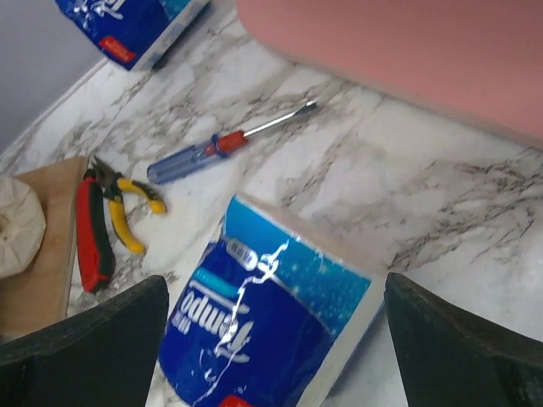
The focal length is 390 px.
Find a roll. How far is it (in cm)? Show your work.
Pixel: (6, 221)
Edge pixels: (7, 177), (7, 276)
Size in pixels = 276 - 177 = 99 px
Actual size ≈ 11.5 cm
Depth = focal length * actual size / size in pixels = 390 * 11.5 / 99 = 45.3 cm
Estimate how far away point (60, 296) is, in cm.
45.0
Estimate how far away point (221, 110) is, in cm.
38.5
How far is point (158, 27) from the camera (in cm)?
38.8
